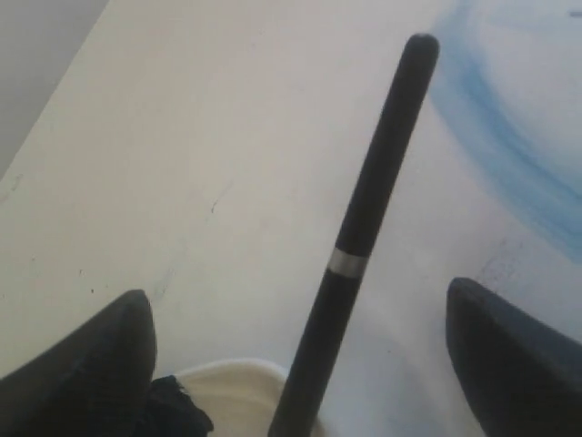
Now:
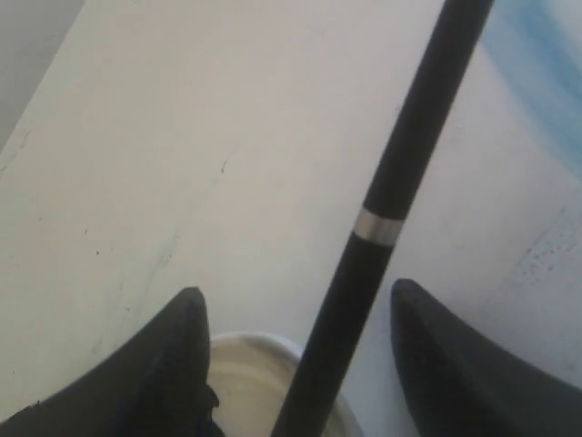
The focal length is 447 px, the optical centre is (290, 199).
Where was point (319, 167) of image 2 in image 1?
[300, 207]
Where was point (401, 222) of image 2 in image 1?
[367, 258]
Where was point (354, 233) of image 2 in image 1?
[328, 268]
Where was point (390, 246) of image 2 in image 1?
[358, 278]
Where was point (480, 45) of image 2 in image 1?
[432, 103]
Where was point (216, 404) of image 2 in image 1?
[211, 428]
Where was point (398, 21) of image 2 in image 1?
[364, 80]
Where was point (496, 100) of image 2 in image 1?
[446, 150]
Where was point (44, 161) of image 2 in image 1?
[36, 202]
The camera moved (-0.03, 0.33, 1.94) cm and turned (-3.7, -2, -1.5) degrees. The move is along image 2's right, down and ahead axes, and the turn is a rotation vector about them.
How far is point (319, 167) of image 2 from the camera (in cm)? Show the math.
Same point in image 1: (300, 207)
Lens distortion: small
Without the rotation = (300, 207) rotated by (3.7, 2, 1.5) degrees = (316, 179)
Disparity in y = 179 − 167 = 12 px
Pixels from centre = 179 − 199 = -20 px
Depth = (focal length × move down − pixels from centre × move ahead) ÷ disparity = (447 × 0.33 − (-20) × 1.94) ÷ 12 = (147.51 − (-38.8)) ÷ 12 = 186.31 ÷ 12 = 15.5 cm
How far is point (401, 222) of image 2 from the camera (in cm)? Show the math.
Same point in image 1: (367, 258)
Lens distortion: small
Without the rotation = (367, 258) rotated by (3.7, 2, 1.5) degrees = (381, 231)
Disparity in x = 381 − 401 = -20 px
Pixels from centre = 381 − 290 = 91 px
Depth = (focal length × move right − pixels from centre × move ahead) ÷ disparity = (447 × (-0.03) − 91 × 1.94) ÷ (-20) = (-13.41 − 176.54) ÷ (-20) = -189.95 ÷ (-20) = 9.5 cm
